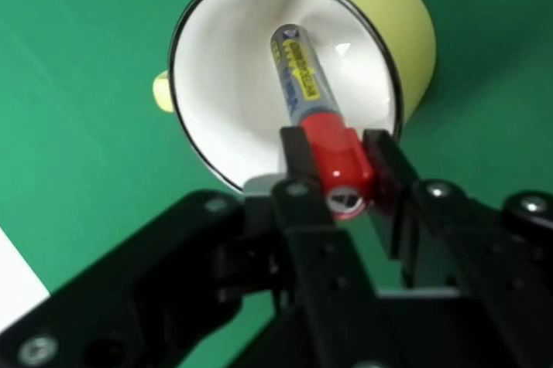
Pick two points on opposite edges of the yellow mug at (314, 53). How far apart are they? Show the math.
Actual size: about 12.6 cm
Edges: (160, 107), (428, 15)
Size in the image = sqrt((428 - 160)^2 + (107 - 15)^2) = 283 px
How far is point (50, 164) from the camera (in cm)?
44.3
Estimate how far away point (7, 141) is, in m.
0.461
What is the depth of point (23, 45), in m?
0.410
